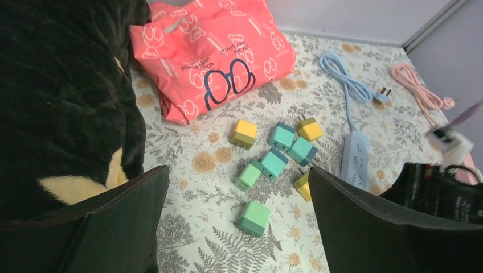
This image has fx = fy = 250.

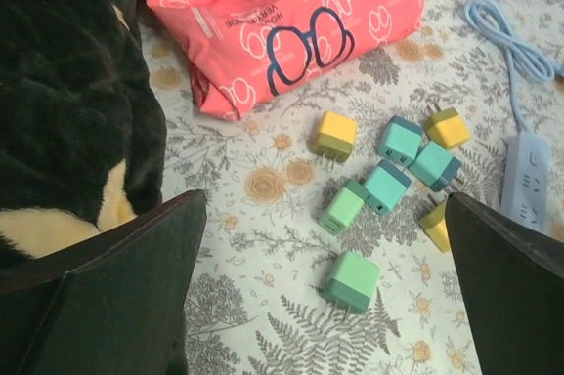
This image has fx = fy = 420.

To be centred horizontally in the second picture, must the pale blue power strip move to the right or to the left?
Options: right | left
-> left
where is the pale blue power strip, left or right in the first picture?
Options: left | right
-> right
